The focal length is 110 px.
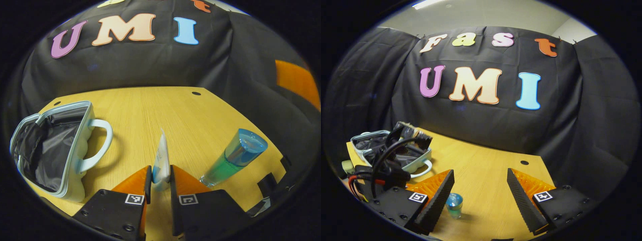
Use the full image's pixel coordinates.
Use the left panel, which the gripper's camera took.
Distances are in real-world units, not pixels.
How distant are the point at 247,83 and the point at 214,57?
0.30 m

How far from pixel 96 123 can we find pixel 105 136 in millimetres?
49

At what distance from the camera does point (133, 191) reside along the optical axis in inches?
2.88

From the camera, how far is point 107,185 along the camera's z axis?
14.4cm

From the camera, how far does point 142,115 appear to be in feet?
1.09

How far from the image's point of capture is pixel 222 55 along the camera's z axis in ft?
1.69

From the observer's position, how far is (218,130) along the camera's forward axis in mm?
293

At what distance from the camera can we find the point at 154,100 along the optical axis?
1.413 feet

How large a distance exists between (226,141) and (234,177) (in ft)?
0.40

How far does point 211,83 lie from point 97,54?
74.5 centimetres

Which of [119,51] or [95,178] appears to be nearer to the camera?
[95,178]

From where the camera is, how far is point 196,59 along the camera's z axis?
52.2 cm

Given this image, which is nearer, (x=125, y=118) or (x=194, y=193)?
(x=194, y=193)

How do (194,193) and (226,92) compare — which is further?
(226,92)

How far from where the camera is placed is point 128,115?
1.078 feet

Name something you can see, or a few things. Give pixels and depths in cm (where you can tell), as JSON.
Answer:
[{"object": "light wooden table", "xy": [162, 107], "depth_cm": 38.3}, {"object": "translucent blue cap", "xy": [234, 157]}, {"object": "white loop handle", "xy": [108, 137]}]

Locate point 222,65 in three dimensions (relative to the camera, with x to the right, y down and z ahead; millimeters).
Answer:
(430, -439, 564)

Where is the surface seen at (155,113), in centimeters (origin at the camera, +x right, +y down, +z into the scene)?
(-1.6, -2.7, 34.7)
